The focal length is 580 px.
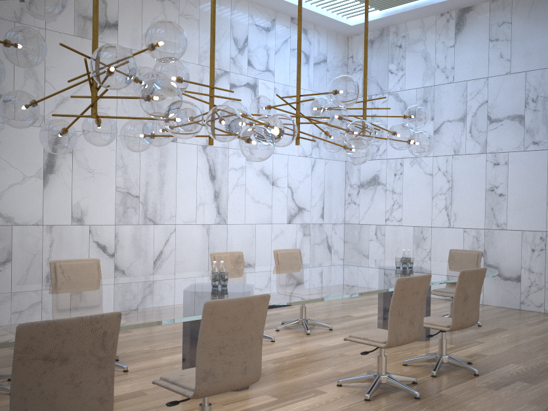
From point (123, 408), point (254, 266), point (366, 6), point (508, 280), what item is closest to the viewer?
point (123, 408)

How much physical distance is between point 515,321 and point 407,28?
18.4ft

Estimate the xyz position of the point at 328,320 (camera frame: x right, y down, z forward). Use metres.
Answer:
(0.74, 1.58, 7.90)

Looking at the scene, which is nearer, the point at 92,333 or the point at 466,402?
the point at 92,333

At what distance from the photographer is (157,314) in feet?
12.0

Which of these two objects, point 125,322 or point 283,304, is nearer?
point 125,322

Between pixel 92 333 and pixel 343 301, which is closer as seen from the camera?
pixel 92 333

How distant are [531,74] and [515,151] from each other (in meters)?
1.21

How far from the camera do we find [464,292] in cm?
529

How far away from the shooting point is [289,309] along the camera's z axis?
8.75m

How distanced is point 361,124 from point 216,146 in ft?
14.3

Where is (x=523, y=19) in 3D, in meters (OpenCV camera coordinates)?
(3.93, -2.92, 9.09)

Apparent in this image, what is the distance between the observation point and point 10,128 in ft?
23.8

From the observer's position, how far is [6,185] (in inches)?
285

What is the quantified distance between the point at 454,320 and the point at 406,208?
217 inches

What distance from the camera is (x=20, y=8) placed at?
7.35 m

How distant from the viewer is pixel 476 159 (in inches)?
378

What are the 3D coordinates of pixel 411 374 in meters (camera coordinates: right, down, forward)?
(1.28, 1.57, 5.32)

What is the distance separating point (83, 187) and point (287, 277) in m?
3.57

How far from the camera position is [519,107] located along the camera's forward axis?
29.8 feet

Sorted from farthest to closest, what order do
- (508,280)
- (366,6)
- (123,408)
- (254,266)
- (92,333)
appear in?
(254,266)
(508,280)
(366,6)
(123,408)
(92,333)

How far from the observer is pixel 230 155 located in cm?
964

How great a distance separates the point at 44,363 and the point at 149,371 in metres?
2.82
